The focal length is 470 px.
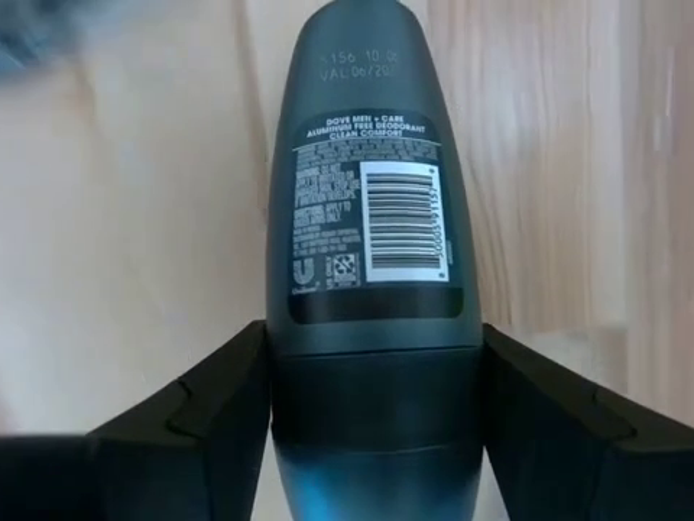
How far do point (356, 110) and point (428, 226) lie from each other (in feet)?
0.087

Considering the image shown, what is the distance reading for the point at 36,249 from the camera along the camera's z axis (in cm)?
12.7

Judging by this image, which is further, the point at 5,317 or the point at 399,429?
the point at 5,317

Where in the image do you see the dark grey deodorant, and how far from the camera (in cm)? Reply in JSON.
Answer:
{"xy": [369, 261], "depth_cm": 8.3}

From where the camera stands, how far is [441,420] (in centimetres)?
8.2

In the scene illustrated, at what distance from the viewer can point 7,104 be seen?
12.0 cm

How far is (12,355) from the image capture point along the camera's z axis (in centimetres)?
13.4

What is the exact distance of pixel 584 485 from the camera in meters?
0.064

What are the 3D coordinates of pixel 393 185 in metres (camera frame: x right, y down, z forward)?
(0.009, -0.014, 0.087)

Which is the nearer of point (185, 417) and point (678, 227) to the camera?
point (185, 417)

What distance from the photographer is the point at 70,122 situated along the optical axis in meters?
0.121

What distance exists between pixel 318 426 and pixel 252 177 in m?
0.068

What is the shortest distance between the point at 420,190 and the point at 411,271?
0.052ft

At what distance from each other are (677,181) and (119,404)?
0.533 feet

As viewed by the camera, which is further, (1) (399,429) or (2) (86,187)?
(2) (86,187)

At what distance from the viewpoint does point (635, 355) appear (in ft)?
0.417

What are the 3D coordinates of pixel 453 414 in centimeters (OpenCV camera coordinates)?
(1.9, 2.7, 8.4)

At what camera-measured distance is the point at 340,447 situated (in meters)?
0.080
